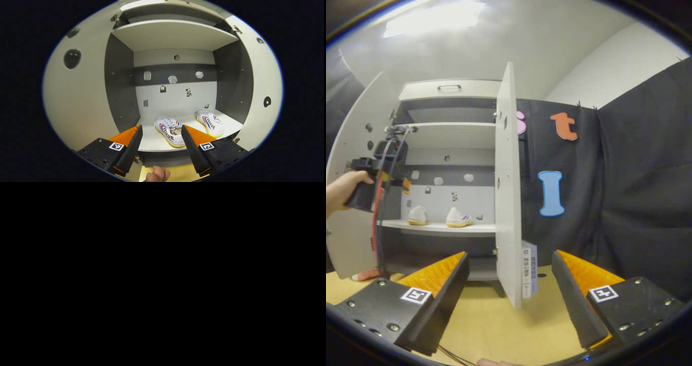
Operator: Given the shelf at [154, 141] and the surface at [137, 77], return the one farther from the camera.
Robot: The surface at [137, 77]
Operator: The surface at [106, 53] is how far from the camera? Answer in centimetres.
Robot: 15.2cm
Operator: Is the surface at [134, 53] at a shallower depth than the surface at [124, 71]? Reply YES or NO.
Robot: NO
Operator: Give the depth of the surface at [164, 58] relative to the camera. Answer in centimetres.
Robot: 38.1cm
Operator: Does the gap between the lens and the surface at [109, 78] exceed 30cm? Reply YES or NO.
Robot: NO
Operator: Can you tell how far the surface at [196, 54] is from the camera? Answer in centimetres.
Robot: 36.2cm
